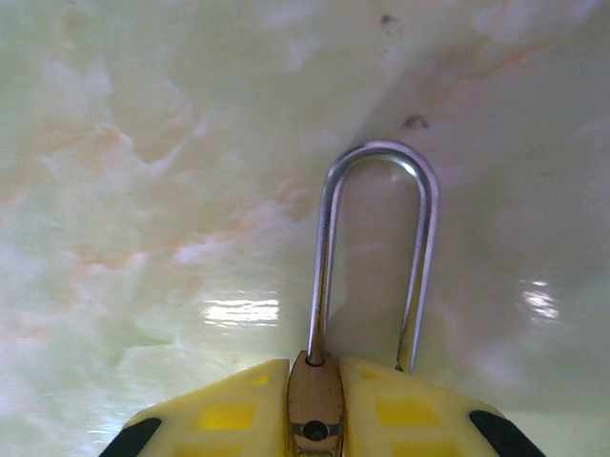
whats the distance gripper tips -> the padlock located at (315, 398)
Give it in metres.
0.011
